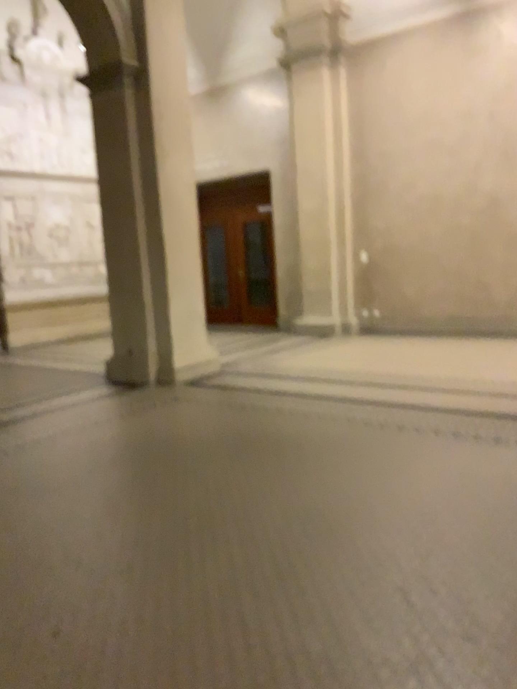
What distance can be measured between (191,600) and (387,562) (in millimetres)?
742

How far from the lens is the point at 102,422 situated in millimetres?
4473

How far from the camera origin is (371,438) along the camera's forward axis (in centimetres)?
368

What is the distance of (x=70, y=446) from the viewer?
3.92 m

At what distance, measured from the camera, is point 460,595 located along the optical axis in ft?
6.48

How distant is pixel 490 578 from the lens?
2.07 meters

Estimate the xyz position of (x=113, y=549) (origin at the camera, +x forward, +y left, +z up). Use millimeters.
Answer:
(2439, 602, -886)

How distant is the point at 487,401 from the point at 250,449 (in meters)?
1.87

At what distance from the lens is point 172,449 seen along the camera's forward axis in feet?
12.2

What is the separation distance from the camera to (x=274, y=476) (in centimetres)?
315

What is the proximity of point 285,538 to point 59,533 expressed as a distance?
3.38 feet

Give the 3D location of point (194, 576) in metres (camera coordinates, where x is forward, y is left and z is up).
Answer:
(2.18, 0.24, -0.89)

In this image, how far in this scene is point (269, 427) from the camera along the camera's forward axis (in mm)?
4055

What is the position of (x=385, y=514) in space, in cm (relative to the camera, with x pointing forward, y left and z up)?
(261, -57, -79)

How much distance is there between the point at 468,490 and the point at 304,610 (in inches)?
49.2

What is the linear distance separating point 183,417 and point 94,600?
7.94ft

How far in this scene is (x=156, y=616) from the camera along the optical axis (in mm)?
1945
